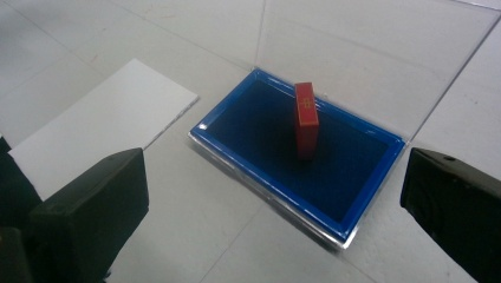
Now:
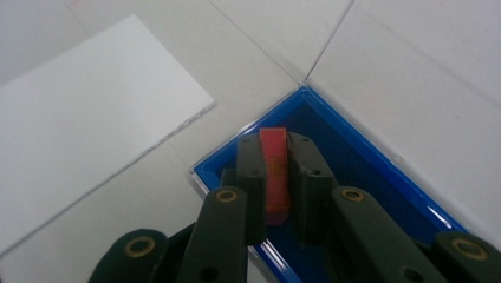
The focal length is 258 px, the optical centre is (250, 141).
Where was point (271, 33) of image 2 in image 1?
[230, 48]
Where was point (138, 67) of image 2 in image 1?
[143, 88]
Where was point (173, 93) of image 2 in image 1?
[169, 98]
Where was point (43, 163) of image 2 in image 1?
[87, 158]
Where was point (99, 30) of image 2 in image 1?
[112, 72]
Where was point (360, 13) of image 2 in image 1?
[289, 23]
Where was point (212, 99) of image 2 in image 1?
[196, 95]
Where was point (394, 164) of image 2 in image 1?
[319, 99]
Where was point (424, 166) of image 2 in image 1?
[348, 102]
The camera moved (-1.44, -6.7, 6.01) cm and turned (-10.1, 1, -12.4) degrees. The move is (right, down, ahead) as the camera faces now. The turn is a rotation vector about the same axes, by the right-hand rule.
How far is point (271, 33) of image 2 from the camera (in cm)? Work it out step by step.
Same point in image 1: (230, 48)
Lens distortion: small
With the camera's turn undone = (230, 48) rotated by (10.1, -1, 12.4) degrees = (251, -10)
Disparity in y = -10 - 33 = -43 px
Pixels from centre = -10 - 141 = -151 px
Depth = (focal length · move down - pixels from centre · move ahead) / disparity = (258 · (-6.7) - (-151) · 6.01) / (-43) = (-1728.6 - (-907.51)) / (-43) = -821.09 / (-43) = 19.1 cm
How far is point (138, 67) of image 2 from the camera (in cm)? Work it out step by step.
Same point in image 1: (143, 88)
Lens distortion: small
With the camera's turn undone = (143, 88) rotated by (10.1, -1, 12.4) degrees = (151, 14)
Disparity in y = 14 - 67 = -53 px
Pixels from centre = 14 - 141 = -127 px
Depth = (focal length · move down - pixels from centre · move ahead) / disparity = (258 · (-6.7) - (-127) · 6.01) / (-53) = (-1728.6 - (-763.27)) / (-53) = -965.33 / (-53) = 18.2 cm
